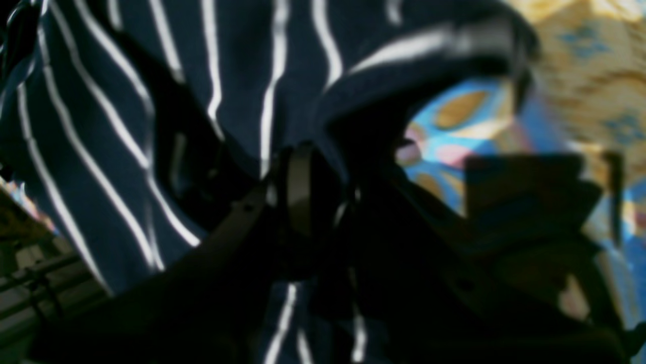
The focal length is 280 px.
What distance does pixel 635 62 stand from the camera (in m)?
0.077

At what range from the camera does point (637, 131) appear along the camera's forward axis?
0.259ft

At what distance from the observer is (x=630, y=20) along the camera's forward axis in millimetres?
75

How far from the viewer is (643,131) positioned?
7.9cm

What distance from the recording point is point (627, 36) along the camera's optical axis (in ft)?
0.251

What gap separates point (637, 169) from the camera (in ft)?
0.264

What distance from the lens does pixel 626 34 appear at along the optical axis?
77 millimetres

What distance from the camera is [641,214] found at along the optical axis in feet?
0.272

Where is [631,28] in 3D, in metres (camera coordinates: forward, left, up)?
(0.076, -0.087, 0.044)

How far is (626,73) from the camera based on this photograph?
7.8 cm
